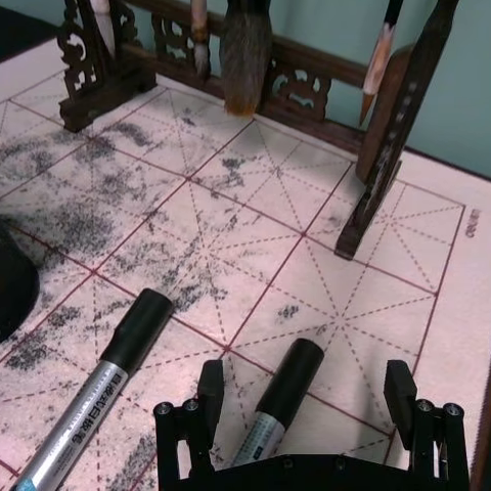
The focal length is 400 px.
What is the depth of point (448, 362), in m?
0.24
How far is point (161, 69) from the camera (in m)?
0.31
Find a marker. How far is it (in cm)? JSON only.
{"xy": [146, 317], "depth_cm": 22.1}
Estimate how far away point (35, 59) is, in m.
0.41
